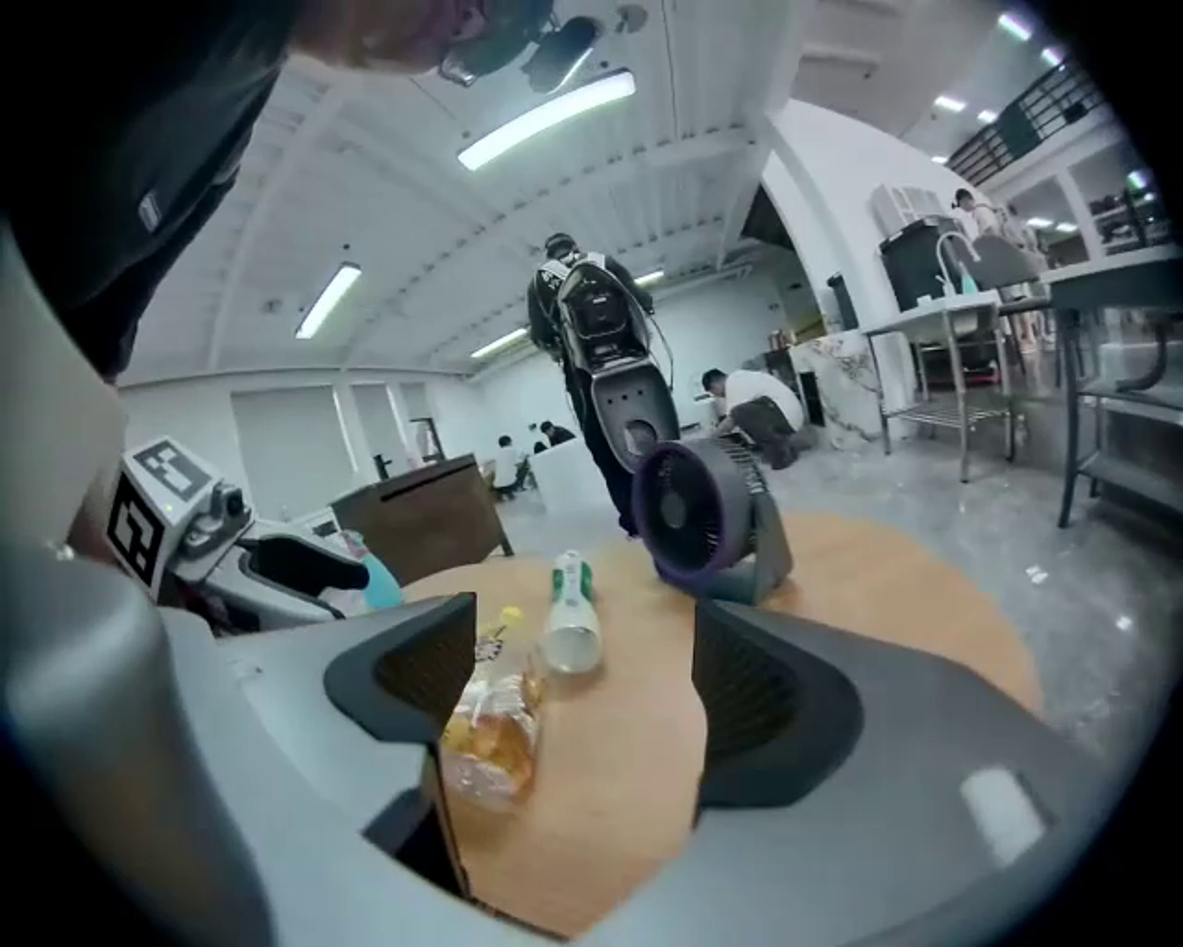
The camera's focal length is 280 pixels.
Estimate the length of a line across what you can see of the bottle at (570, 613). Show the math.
Actual span ≈ 4.8 cm
Opposite edges: (549, 613), (596, 613)
Apparent span = 596 - 549 = 47 px
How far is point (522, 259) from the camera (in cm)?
300.7
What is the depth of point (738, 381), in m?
2.021
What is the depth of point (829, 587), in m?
0.223
